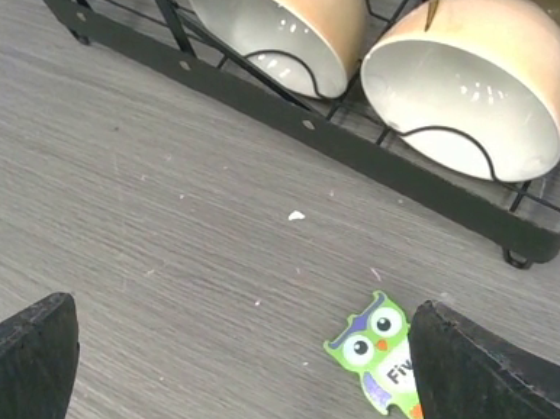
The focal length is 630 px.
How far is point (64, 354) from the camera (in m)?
0.140
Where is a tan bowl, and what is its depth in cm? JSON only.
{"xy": [469, 71], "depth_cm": 35.0}
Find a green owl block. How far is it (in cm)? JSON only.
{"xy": [367, 350], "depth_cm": 36.1}
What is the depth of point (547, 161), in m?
0.326
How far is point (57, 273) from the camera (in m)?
0.442
